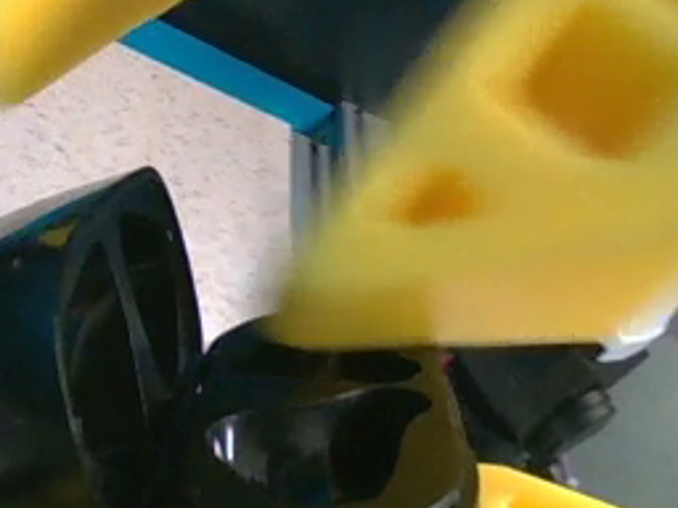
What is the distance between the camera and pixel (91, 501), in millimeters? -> Roughly 68 millimeters.
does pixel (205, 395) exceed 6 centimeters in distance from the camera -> Yes
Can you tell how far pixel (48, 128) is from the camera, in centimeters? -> Pixel (48, 128) sits about 59.8 centimeters away.
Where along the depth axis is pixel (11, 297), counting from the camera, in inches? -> Looks like 2.7 inches.
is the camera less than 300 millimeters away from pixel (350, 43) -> No
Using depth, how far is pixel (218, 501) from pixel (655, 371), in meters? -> About 0.781 meters.
